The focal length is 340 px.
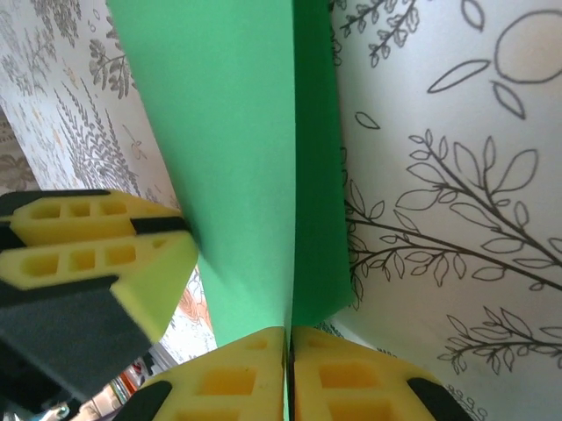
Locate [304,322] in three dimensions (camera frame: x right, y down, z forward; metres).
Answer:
(0.006, 0.030, 0.092)

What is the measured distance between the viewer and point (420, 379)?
0.204 ft

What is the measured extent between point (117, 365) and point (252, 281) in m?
0.062

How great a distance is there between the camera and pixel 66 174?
334mm

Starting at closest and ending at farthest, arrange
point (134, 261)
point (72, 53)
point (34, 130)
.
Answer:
point (134, 261)
point (72, 53)
point (34, 130)

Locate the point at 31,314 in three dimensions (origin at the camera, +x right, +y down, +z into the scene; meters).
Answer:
(-0.072, 0.030, 0.096)

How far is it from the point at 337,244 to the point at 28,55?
0.289 meters

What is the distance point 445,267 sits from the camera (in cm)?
6.6

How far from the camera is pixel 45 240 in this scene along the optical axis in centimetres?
12.7

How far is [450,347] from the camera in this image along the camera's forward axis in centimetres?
7.3

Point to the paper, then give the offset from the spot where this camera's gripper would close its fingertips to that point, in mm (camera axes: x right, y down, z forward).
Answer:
[237,159], offset (-13, -49, -4)

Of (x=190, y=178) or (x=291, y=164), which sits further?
(x=190, y=178)

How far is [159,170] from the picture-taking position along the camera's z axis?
0.153m

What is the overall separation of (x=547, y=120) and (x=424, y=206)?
2.4cm

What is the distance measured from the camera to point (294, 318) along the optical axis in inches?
3.59

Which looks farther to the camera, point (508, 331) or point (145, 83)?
point (145, 83)

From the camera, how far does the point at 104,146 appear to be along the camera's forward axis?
0.658ft

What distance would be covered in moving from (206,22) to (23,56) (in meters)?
0.276
